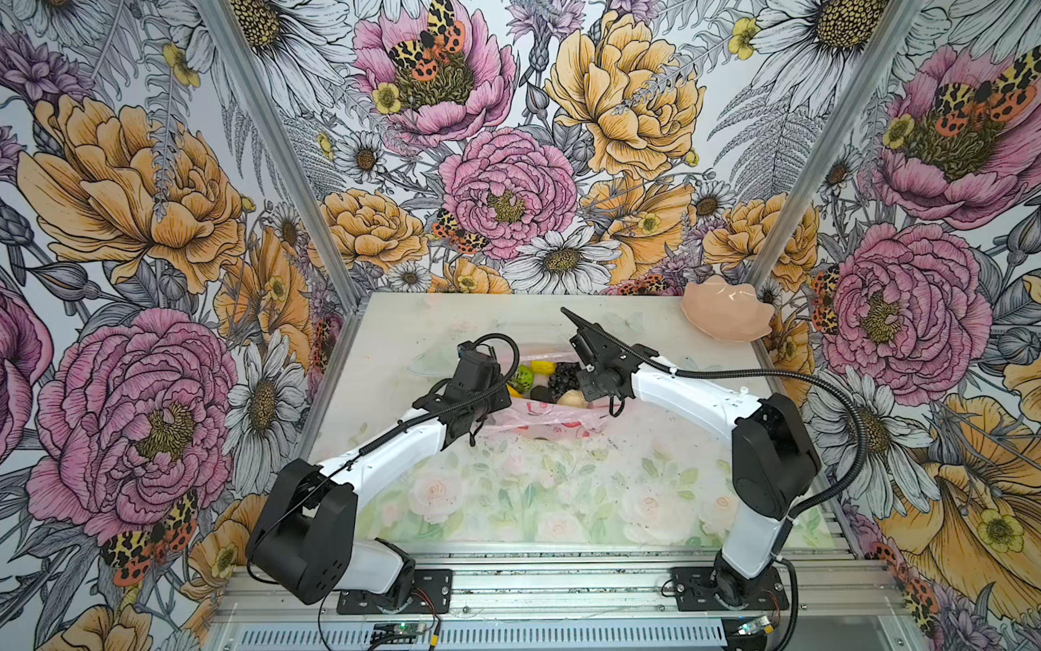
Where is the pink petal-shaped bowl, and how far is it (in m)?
(730, 311), 1.210 m
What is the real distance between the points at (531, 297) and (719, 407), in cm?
81.1
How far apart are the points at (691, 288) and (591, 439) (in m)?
0.574
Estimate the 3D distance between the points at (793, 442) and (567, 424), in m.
0.439
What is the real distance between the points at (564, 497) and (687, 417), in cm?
38.9
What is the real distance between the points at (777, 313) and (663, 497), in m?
0.617
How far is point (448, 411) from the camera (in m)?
0.595
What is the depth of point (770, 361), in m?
1.162
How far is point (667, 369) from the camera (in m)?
0.614
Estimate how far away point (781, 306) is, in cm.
111.4
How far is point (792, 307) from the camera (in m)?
1.068
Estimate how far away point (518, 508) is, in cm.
85.4
